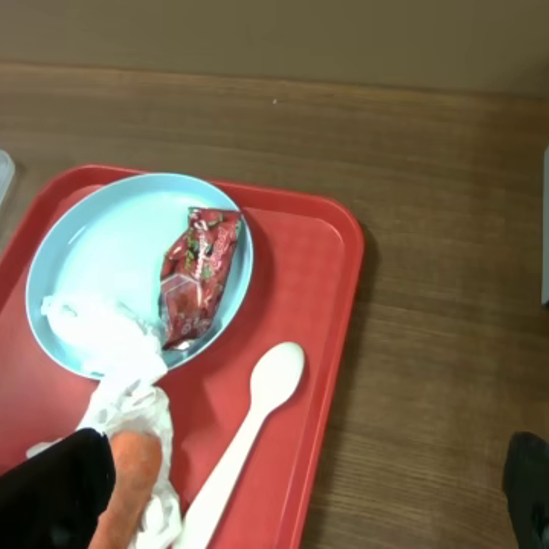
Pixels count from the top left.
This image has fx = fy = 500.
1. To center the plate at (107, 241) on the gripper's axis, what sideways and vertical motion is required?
Left by 17.1 cm and down by 8.1 cm
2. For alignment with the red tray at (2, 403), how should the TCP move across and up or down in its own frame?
Left by 22.9 cm and down by 17.2 cm
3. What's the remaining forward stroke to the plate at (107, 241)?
~32.5 cm
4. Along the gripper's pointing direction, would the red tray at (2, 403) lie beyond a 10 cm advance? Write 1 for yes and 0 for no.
1
